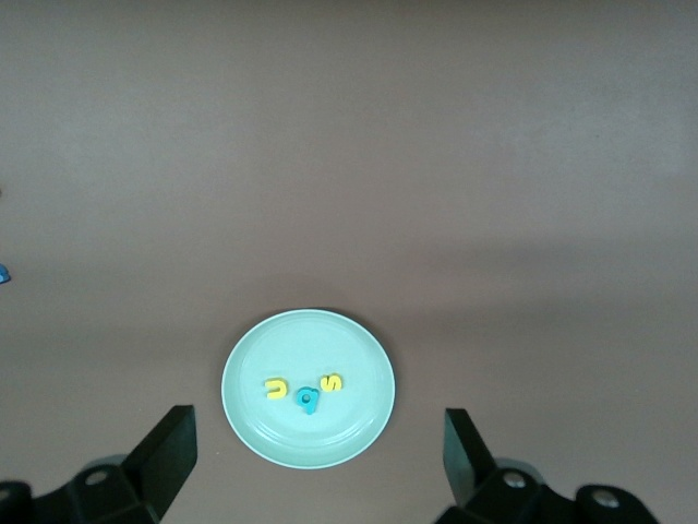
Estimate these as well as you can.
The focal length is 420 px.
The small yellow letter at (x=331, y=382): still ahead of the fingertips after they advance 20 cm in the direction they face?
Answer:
yes
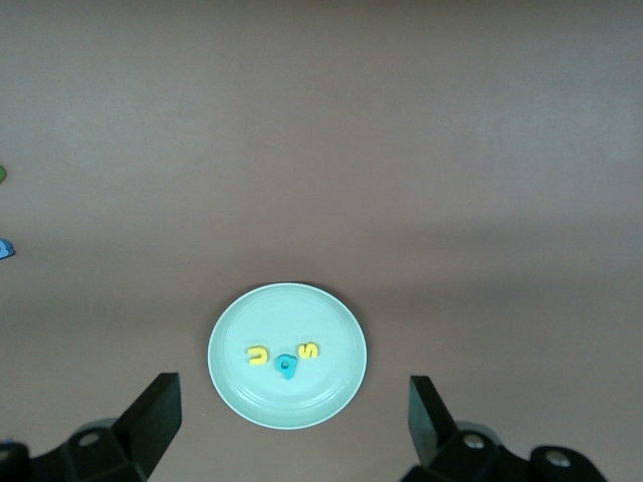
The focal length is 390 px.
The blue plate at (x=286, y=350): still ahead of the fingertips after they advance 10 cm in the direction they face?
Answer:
yes
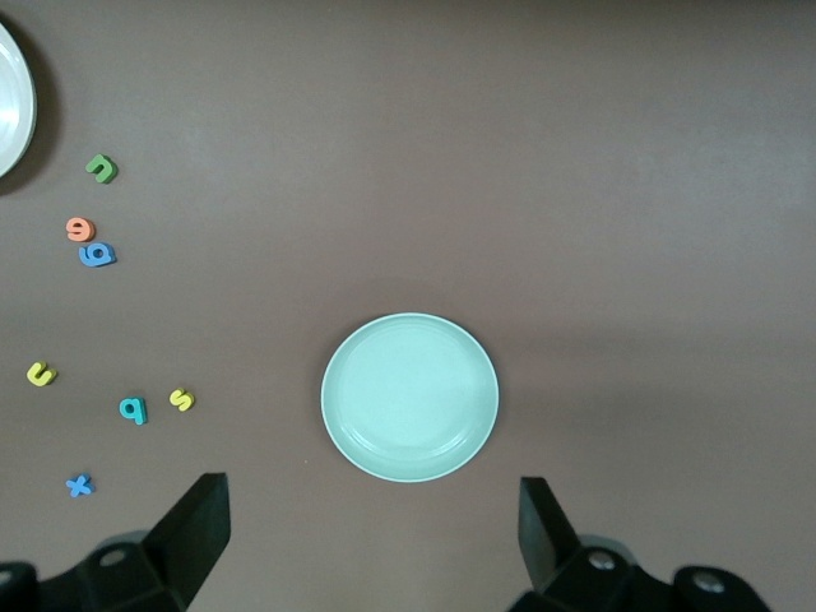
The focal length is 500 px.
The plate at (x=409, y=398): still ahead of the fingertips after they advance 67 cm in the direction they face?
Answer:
no
